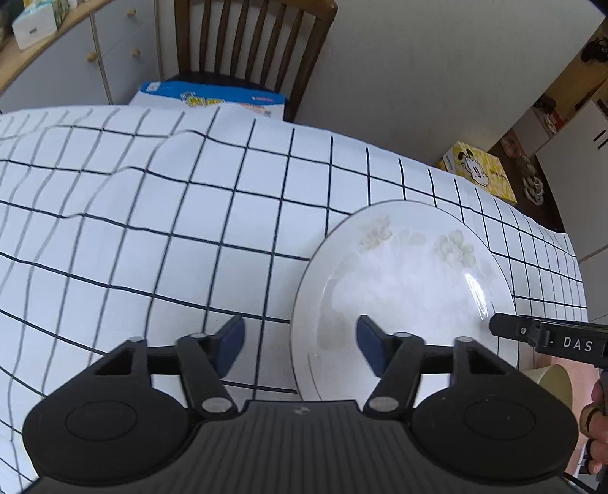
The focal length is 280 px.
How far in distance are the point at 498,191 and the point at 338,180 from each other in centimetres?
96.1

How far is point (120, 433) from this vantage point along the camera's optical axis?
0.042 meters

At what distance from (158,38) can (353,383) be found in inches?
39.80

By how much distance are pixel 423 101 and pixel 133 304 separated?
3.286 feet

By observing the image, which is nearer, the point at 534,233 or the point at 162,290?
the point at 162,290

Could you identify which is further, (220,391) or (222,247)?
(222,247)

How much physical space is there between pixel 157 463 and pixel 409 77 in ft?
3.258

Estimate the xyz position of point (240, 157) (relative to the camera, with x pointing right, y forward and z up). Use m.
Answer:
(-0.052, 0.231, 0.082)

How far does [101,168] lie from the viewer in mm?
195

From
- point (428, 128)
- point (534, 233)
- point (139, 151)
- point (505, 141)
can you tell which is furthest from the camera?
point (505, 141)

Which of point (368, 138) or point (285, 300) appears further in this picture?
point (368, 138)

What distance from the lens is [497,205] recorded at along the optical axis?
0.302 metres

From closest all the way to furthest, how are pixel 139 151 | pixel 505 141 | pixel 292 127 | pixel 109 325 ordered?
pixel 109 325 < pixel 139 151 < pixel 292 127 < pixel 505 141

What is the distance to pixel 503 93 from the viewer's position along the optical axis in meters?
0.679

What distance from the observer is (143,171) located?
0.202 meters

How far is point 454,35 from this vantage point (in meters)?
0.552

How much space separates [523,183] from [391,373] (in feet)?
7.886

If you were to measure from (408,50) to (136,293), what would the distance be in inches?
35.49

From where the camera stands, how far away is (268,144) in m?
0.243

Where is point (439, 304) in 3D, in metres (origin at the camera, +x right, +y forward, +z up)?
(0.120, 0.224, -0.044)

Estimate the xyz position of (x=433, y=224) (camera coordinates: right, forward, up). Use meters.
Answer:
(0.117, 0.231, 0.025)

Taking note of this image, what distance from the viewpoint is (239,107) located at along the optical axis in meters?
0.244

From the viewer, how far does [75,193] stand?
18.1 centimetres
